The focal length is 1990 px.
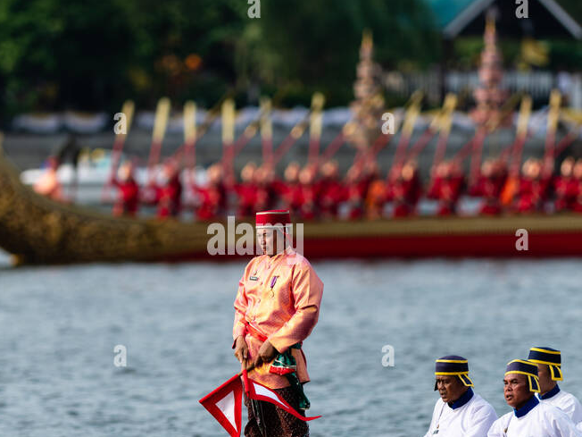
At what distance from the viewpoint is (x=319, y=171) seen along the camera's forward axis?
40.8 m

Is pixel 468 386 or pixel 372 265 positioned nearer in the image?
pixel 468 386

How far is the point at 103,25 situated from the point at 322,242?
24.4 meters

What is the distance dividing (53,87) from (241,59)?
20.4 feet

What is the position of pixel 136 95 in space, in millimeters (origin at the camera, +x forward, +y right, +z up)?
(64581, -5014, 3987)

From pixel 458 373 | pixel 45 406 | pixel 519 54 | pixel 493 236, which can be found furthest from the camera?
pixel 519 54

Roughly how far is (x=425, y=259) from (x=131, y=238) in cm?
624

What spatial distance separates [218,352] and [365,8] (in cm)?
3925

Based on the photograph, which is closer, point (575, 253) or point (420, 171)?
point (575, 253)

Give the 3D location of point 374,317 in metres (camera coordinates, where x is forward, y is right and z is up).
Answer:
(31.67, 1.33, -1.57)

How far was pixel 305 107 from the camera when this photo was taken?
207 ft

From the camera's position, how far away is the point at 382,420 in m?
21.6

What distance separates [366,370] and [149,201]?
14288mm

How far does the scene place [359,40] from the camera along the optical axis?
65.8 metres

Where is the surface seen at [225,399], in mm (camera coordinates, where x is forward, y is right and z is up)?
(14179, -468, -1293)

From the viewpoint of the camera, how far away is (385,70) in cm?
7015

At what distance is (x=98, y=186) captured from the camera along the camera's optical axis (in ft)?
204

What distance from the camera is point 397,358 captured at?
1054 inches

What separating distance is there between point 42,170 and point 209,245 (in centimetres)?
2361

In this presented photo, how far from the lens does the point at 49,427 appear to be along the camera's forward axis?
21209 millimetres

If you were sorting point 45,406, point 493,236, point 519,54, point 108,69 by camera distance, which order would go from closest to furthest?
point 45,406, point 493,236, point 108,69, point 519,54

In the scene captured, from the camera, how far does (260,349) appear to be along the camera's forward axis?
13.7 m

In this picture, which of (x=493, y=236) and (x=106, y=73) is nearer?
(x=493, y=236)
